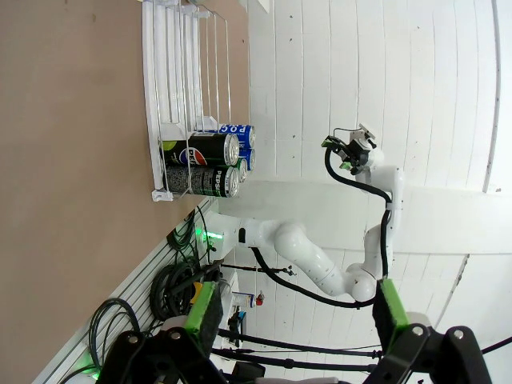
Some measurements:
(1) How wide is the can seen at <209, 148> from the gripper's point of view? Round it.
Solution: 0.06 m.
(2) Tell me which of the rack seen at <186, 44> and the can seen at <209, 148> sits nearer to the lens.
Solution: The can.
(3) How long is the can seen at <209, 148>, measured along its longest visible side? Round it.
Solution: 0.13 m.
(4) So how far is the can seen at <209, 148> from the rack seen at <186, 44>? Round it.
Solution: 0.26 m.
